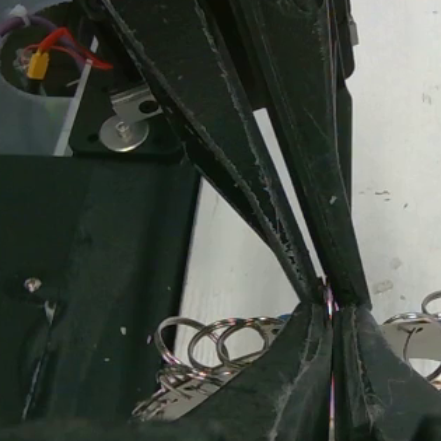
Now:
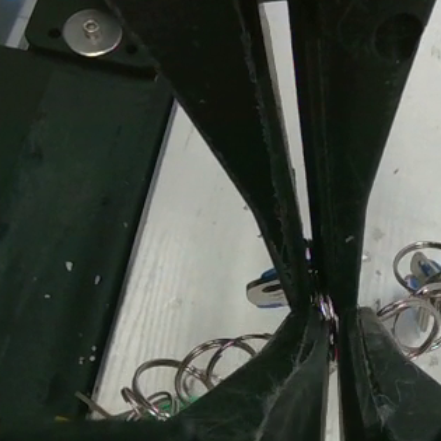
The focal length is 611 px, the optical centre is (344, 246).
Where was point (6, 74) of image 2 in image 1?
[55, 178]
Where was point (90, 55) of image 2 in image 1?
[123, 150]
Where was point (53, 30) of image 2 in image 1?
[92, 135]
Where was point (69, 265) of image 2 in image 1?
[123, 330]
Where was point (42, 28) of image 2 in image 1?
[82, 135]
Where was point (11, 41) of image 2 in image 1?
[58, 151]
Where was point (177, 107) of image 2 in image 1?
[199, 175]
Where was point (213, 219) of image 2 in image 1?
[245, 272]
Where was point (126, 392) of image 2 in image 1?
hidden
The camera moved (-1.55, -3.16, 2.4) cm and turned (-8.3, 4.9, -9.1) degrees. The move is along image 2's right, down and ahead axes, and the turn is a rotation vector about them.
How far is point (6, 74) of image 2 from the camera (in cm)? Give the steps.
Match in image 1: (55, 178)
Lens distortion: small
With the camera's turn undone = (55, 178) rotated by (8.3, -4.9, 9.1) degrees = (0, 28)
Parallax in y = 28 − 74 = -46 px
Pixels from centre = 28 − 246 = -218 px
Depth = (focal length × move down − pixels from centre × move ahead) / parallax = (611 × (-3.16) − (-218) × 2.4) / (-46) = (-1930.76 − (-523.2)) / (-46) = -1407.56 / (-46) = 30.6 cm
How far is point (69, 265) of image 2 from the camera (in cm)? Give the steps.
Match in image 1: (123, 330)
Lens distortion: small
With the camera's turn undone = (123, 330) rotated by (8.3, -4.9, 9.1) degrees = (59, 201)
Parallax in y = 201 − 265 = -64 px
Pixels from centre = 201 − 246 = -45 px
Depth = (focal length × move down − pixels from centre × move ahead) / parallax = (611 × (-3.16) − (-45) × 2.4) / (-64) = (-1930.76 − (-108)) / (-64) = -1822.76 / (-64) = 28.5 cm
